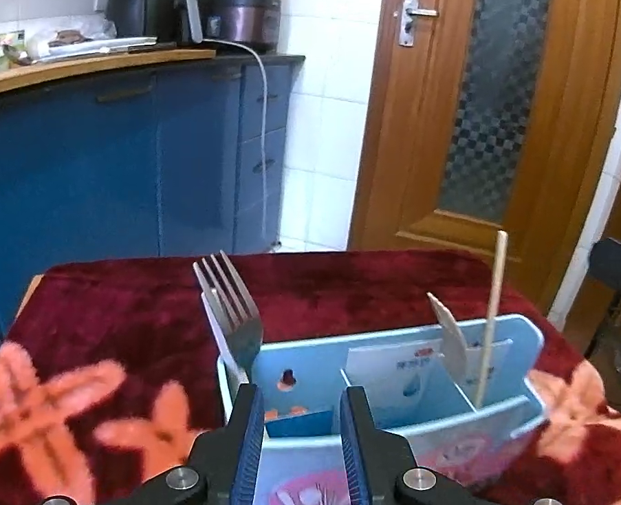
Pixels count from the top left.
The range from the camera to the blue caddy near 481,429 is 7.1 in.
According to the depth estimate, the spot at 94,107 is 25.7 in from the camera.
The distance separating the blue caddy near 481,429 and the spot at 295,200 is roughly 61.0 in.
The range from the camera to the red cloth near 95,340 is 12.9 in.
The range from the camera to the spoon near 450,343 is 8.8 in.
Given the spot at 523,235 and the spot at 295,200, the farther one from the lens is the spot at 295,200.
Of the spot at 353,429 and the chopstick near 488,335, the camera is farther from the chopstick near 488,335.
